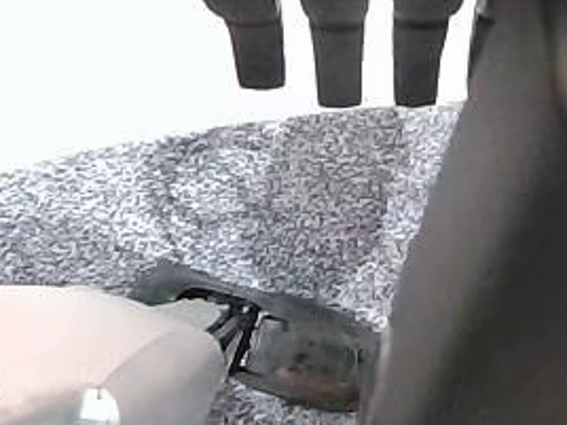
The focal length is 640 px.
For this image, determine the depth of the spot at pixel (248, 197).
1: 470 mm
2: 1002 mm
1
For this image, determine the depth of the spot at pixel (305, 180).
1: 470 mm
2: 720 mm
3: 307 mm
1
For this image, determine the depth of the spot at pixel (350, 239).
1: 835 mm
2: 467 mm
2
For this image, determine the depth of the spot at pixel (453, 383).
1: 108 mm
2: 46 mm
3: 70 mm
3
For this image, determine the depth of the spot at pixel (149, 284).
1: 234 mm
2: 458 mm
2
